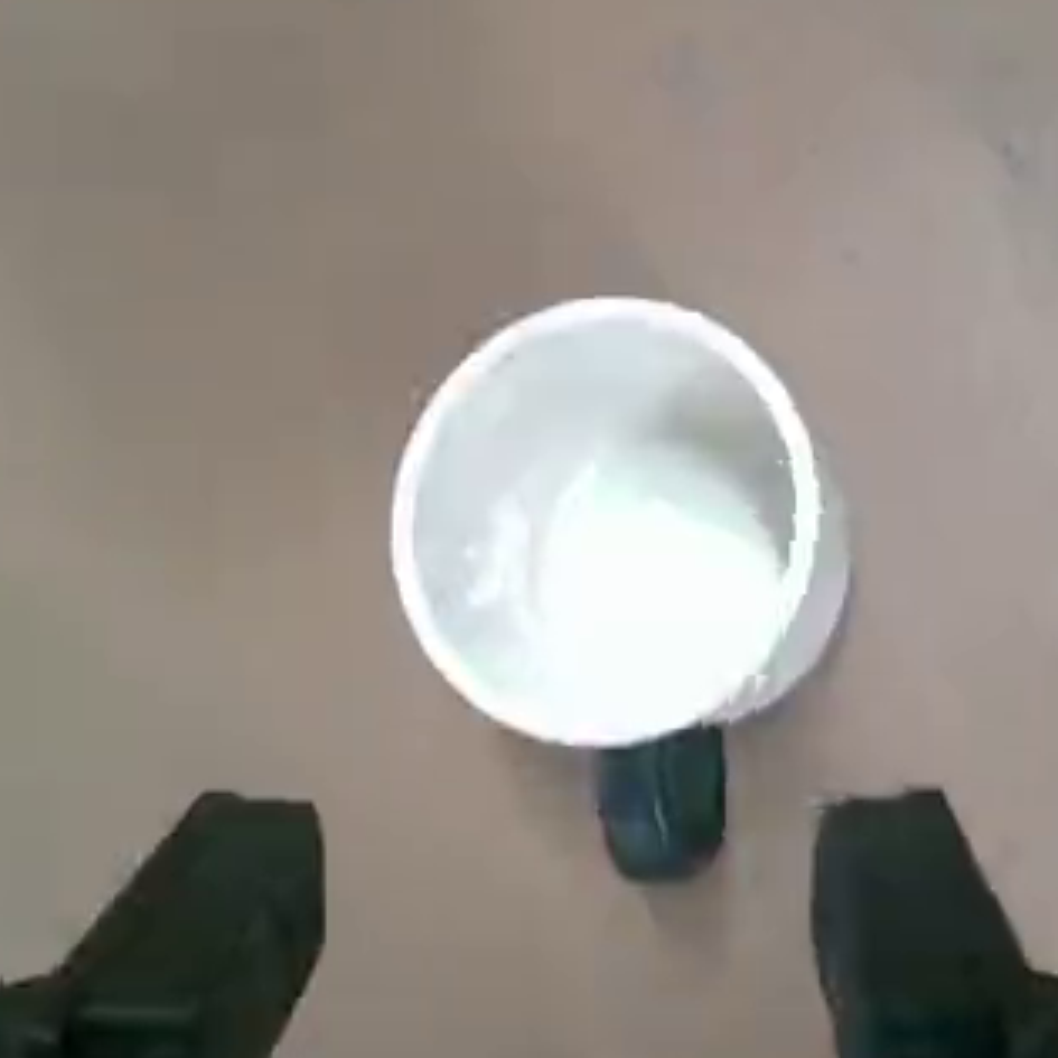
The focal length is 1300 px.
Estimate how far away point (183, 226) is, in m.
0.429
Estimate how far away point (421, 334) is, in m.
0.395
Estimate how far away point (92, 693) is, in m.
0.396
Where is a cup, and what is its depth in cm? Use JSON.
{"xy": [619, 518], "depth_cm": 36.0}
